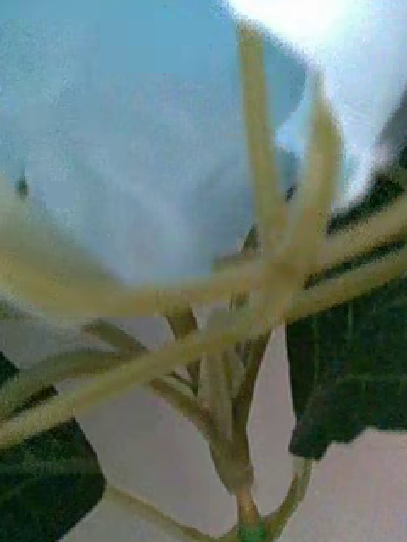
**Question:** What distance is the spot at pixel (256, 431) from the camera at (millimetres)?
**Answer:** 102 mm

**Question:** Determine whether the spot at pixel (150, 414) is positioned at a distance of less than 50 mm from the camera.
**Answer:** No

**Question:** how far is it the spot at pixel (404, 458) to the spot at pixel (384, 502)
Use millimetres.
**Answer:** 8 mm

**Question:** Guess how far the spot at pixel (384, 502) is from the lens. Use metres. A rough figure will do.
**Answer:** 0.11 m

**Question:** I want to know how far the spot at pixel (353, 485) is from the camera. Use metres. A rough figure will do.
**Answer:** 0.11 m

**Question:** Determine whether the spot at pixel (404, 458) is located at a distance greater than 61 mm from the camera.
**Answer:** Yes

